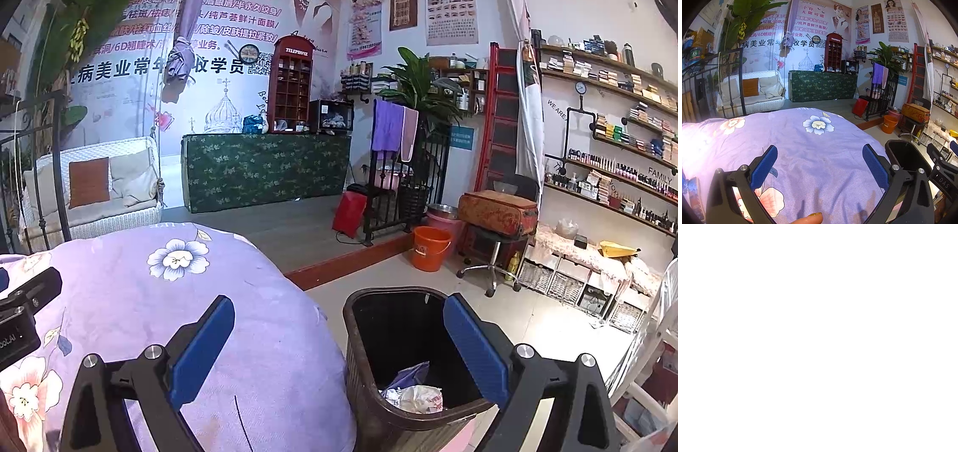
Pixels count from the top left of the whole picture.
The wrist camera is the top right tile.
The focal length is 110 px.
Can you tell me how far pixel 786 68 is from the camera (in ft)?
7.64

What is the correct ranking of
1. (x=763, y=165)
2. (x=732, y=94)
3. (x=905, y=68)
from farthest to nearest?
(x=905, y=68)
(x=732, y=94)
(x=763, y=165)

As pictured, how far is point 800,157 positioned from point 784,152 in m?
0.06

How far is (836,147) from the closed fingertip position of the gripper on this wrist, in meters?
0.23

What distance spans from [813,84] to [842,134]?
2.12 meters

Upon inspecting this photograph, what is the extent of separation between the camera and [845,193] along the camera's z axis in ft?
0.60

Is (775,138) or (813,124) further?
(813,124)

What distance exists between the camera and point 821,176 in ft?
0.76

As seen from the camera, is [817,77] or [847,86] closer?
[817,77]

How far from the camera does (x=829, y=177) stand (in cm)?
22.5

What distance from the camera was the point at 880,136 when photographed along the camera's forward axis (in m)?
1.50

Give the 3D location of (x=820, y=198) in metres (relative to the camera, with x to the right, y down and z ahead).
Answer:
(-0.001, 0.169, 0.170)

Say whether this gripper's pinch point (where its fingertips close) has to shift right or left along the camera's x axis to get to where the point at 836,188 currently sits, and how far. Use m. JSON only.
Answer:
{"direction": "right", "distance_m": 0.035}

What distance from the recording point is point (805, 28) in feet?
6.75

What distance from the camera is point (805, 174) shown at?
23.5 cm

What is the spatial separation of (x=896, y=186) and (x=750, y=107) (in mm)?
1502

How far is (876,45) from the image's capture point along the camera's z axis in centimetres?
202.6

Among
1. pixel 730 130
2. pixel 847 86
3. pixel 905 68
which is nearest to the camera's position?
pixel 730 130

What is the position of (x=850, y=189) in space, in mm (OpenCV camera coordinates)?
(67, 166, 190)

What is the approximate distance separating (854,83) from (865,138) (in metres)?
2.81

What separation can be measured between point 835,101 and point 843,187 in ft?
8.31

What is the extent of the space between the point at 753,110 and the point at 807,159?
1273mm

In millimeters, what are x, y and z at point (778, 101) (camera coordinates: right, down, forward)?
(-570, -202, 1344)

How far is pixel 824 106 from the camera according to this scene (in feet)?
7.31

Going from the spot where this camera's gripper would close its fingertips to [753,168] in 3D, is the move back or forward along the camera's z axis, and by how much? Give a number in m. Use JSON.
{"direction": "back", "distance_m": 0.067}

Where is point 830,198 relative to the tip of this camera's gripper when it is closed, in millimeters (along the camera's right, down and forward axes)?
(20, 136, 39)

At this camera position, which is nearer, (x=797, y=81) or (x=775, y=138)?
(x=775, y=138)
